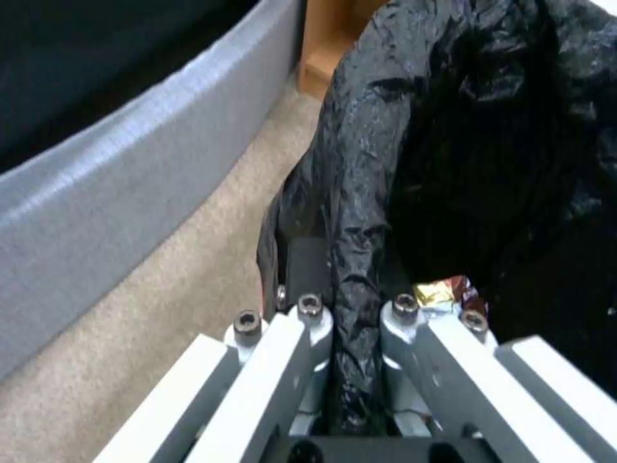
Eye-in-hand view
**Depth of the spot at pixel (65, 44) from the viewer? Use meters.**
0.334 meters.

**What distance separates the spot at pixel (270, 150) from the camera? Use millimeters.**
The spot at pixel (270, 150) sits about 689 millimeters away.

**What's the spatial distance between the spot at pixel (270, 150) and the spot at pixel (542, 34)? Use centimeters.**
It's about 57.7 centimeters.

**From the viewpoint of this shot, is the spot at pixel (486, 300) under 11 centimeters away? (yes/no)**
no

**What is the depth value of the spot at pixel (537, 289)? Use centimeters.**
21.3 centimeters from the camera.

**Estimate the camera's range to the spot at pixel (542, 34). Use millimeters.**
Close to 149 millimeters.

